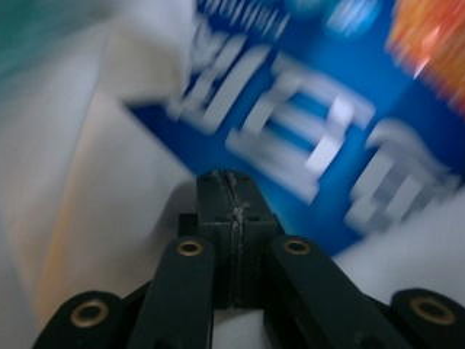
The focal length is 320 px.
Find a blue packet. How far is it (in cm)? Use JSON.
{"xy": [301, 111], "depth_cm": 10.9}
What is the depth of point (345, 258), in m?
0.097
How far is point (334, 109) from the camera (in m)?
0.107
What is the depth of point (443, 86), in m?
0.105
